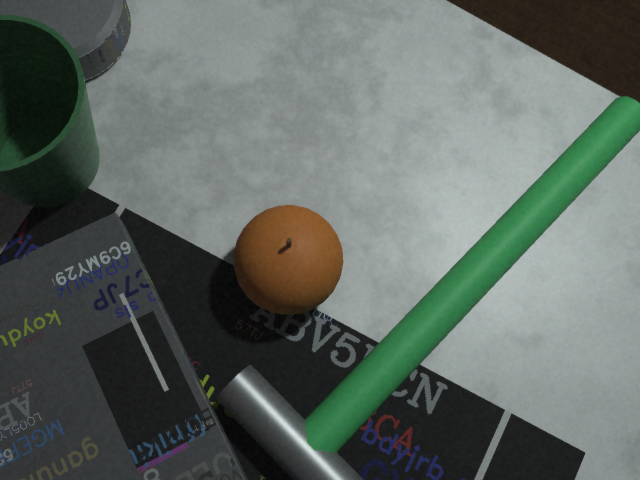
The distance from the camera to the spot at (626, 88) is 154.9 centimeters.
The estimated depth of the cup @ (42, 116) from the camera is 46.7 centimeters.
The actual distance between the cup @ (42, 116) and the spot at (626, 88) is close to 137.3 centimeters.
